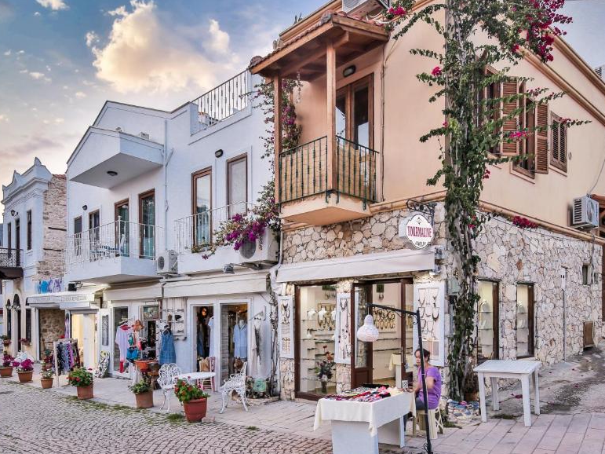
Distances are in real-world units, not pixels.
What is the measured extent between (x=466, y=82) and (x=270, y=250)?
522 cm

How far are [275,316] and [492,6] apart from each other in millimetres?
7234

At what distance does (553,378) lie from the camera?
10279 millimetres

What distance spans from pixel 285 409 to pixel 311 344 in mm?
1393

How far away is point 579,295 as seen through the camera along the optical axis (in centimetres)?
1271

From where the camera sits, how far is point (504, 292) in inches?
383

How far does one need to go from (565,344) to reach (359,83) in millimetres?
7329

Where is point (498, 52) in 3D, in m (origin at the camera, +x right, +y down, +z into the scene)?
(3.41, -3.04, 9.15)

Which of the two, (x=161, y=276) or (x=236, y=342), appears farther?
(x=161, y=276)

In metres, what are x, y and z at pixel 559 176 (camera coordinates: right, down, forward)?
(5.73, -1.13, 11.84)

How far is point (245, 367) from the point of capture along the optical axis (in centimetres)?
1116

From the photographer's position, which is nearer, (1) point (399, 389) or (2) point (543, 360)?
(1) point (399, 389)

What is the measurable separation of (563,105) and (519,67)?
2552mm

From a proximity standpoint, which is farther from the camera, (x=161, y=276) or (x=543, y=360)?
(x=161, y=276)

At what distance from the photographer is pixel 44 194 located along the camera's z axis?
22.0m

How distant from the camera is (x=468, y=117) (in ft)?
28.0

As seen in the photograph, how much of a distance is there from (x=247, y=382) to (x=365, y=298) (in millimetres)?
3170

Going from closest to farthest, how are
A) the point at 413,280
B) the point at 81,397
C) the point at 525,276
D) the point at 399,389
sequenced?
the point at 399,389 → the point at 413,280 → the point at 525,276 → the point at 81,397

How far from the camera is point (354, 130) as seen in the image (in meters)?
10.3

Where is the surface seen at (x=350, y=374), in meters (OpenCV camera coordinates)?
(0.88, 2.70, 9.71)

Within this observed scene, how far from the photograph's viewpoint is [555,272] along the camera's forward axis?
37.7 feet

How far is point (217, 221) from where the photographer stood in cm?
1317

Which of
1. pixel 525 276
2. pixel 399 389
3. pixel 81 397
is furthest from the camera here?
pixel 81 397
